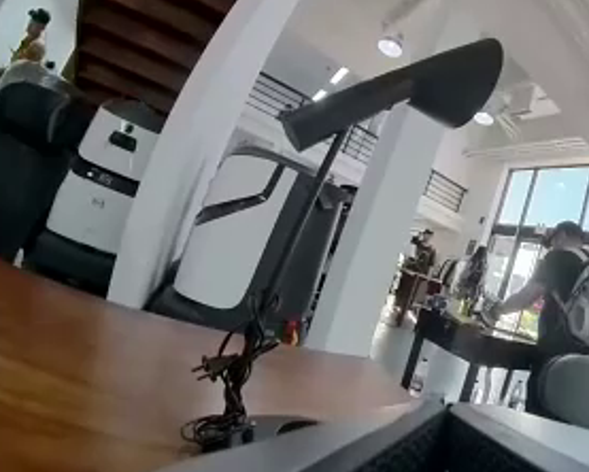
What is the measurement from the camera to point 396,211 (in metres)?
1.316

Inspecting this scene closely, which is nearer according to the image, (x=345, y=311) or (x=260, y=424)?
(x=260, y=424)

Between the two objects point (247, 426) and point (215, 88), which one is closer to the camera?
point (247, 426)

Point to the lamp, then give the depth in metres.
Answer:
(398,94), 0.370 metres

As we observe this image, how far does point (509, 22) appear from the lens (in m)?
1.513

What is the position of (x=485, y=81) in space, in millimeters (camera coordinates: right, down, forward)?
(228, -209, 340)

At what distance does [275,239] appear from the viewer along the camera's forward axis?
1687mm

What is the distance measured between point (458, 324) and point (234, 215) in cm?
119.2

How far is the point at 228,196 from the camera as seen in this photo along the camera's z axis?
1666 millimetres

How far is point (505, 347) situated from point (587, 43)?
2165 millimetres

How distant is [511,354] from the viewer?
1166mm

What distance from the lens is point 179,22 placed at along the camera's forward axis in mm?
2313

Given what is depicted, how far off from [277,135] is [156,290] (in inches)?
209.07

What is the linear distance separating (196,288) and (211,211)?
37.0 centimetres

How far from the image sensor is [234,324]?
65.61 inches

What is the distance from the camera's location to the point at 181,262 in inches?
69.07

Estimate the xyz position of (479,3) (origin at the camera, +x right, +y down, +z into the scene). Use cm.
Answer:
(84.1, -128.1, 129.6)
